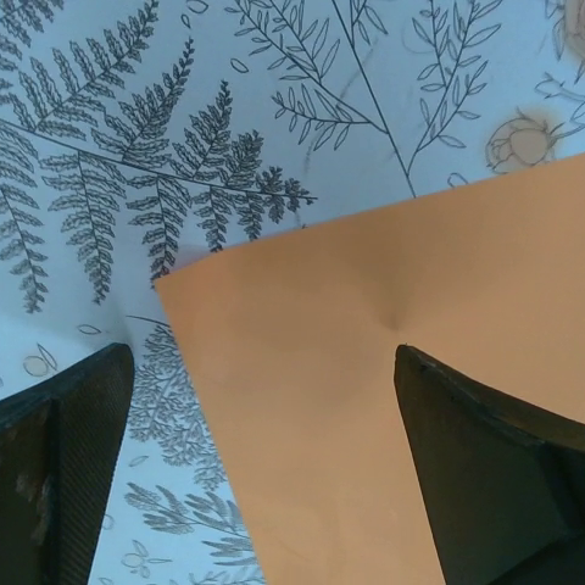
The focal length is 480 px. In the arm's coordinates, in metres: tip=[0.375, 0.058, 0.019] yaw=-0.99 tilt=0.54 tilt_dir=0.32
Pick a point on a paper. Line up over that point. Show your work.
Paper: at (514, 277)
Where the gripper would land: (258, 343)
Gap right in the image: about 0.086 m
Gap up in the image: about 0.019 m
Image right, in the arm's axes = (cos(yaw), sin(yaw)) = (cos(-0.99), sin(-0.99)) = (0.549, -0.836)
Image up, in the arm's axes = (-sin(yaw), cos(yaw)) = (0.836, 0.549)
Move = gap right * image right + gap up * image up = 0.086 * (0.549, -0.836) + 0.019 * (0.836, 0.549) = (0.063, -0.061) m
Goal = tip + move = (0.375, 0.058) + (0.063, -0.061) = (0.438, -0.003) m
Length of the move = sqrt(0.063^2 + (-0.061)^2) = 0.088 m
Lined up already (within 0.02 m)? 0.088 >= 0.02, so no
